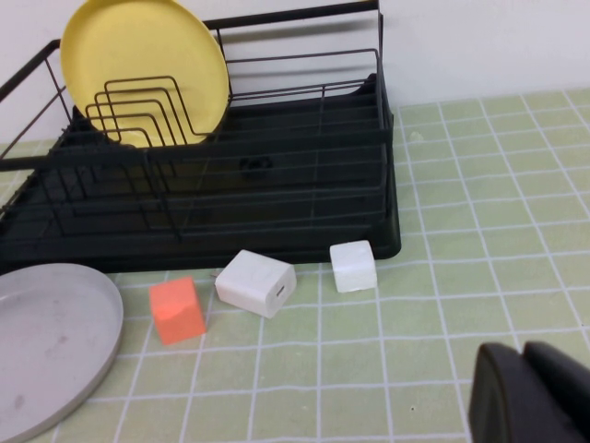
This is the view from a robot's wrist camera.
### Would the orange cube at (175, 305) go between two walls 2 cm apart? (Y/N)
N.

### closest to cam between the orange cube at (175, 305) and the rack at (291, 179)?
The orange cube, I think.

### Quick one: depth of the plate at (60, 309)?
51.5 cm from the camera.

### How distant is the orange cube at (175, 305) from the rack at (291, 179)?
Estimated: 21.7 cm.

